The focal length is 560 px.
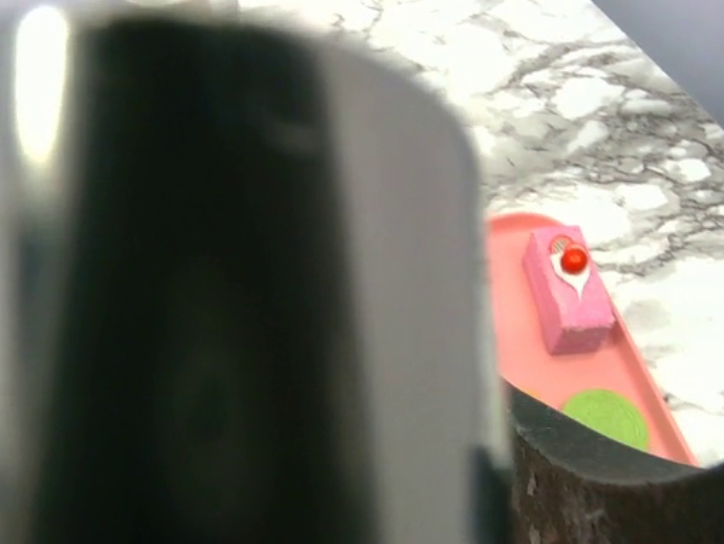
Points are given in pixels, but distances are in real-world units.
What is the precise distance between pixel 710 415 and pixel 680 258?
10.0 centimetres

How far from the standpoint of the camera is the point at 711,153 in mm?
386

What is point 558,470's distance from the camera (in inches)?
2.66

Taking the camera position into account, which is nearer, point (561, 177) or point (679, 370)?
point (679, 370)

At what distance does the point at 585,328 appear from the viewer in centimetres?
28.6

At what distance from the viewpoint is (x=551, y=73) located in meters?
0.446

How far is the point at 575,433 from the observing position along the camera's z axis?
0.087 m

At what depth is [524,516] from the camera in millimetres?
73

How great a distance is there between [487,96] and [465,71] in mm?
34

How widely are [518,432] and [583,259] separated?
22.6cm

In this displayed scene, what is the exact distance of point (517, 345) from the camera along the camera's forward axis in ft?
1.028

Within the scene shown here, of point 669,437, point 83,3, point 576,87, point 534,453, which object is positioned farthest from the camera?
point 83,3

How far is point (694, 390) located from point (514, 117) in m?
0.229

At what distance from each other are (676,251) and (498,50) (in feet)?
0.742

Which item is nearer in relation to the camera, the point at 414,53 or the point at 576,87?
the point at 576,87

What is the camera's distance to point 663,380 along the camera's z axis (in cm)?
29.9

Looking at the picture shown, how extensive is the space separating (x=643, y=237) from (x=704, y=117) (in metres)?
0.128

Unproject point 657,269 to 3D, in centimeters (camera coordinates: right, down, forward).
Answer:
(18.0, -0.1, 33.8)

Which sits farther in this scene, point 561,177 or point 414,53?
point 414,53

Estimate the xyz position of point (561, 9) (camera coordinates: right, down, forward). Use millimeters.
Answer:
(175, -231, 492)

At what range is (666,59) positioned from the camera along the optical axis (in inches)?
18.57

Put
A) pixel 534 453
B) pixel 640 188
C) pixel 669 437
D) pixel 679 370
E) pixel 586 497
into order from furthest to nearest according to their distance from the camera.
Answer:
pixel 640 188
pixel 679 370
pixel 669 437
pixel 534 453
pixel 586 497

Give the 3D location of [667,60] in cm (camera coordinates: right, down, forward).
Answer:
(25.8, -17.8, 47.0)
